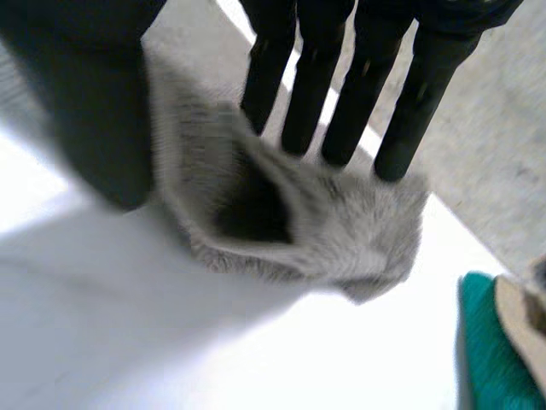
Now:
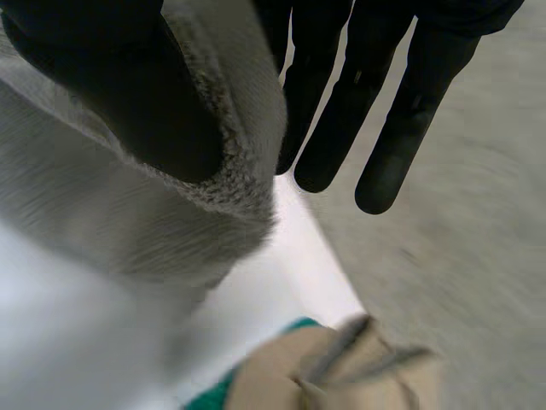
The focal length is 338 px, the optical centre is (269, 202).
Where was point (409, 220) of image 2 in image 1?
[517, 131]
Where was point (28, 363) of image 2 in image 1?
out of view
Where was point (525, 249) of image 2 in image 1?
out of view
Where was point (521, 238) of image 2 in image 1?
out of view
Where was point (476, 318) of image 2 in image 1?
out of view
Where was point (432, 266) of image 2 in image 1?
out of view
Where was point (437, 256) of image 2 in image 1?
out of view
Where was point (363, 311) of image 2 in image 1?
[485, 242]
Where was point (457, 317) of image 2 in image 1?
out of view
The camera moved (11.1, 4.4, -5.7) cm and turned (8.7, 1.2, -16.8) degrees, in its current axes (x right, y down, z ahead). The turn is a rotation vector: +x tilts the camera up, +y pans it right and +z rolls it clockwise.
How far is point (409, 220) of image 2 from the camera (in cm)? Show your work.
Same point in image 1: (517, 131)
Lens distortion: small
Corrected for the turn = (517, 131) rotated by (-8.7, -1.2, 16.8) degrees = (508, 255)
Parallax in x = 508 − 409 = 99 px
Pixels from centre = 508 − 269 = 239 px
Depth = (focal length × move right − pixels from centre × move ahead) ÷ parallax = (338 × 11.1 − 239 × (-5.7)) ÷ 99 = (3751.8 − (-1362.3)) ÷ 99 = 5114.1 ÷ 99 = 51.7 cm
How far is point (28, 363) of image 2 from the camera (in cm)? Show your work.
Same point in image 1: out of view, so can't triangulate
Estimated depth ≈ 16.8 cm
